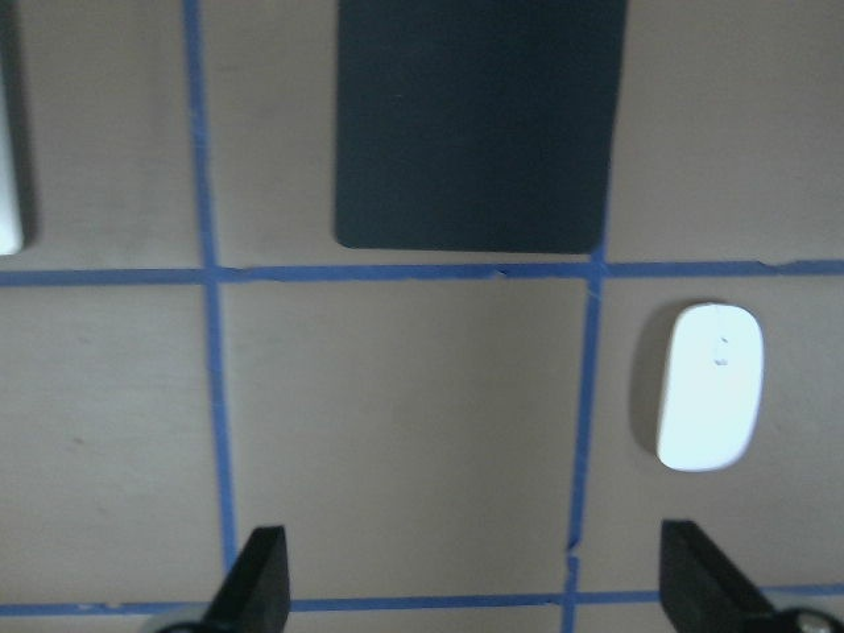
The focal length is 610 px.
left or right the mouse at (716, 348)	right
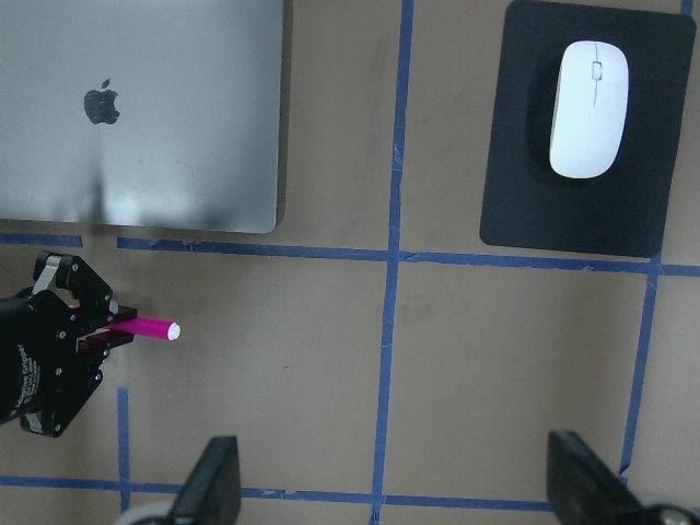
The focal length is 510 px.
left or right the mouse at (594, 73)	right
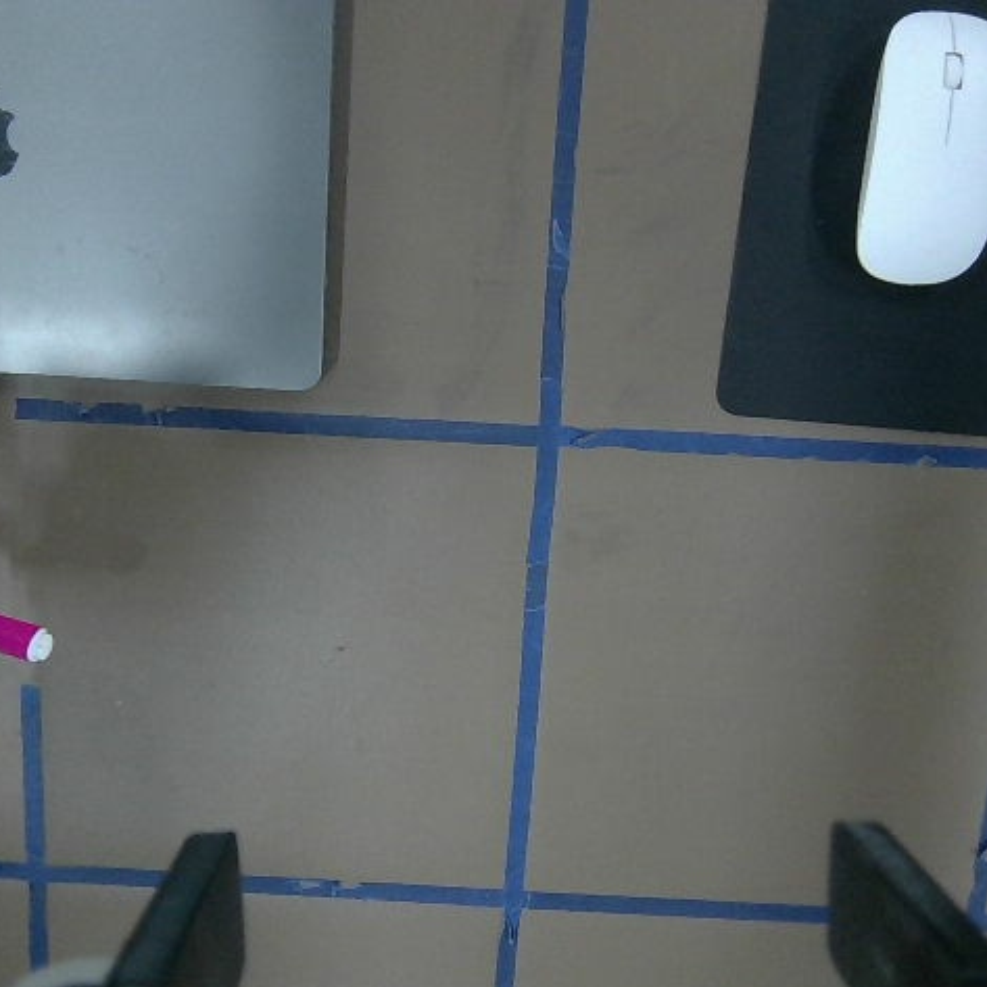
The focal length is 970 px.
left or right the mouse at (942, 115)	right
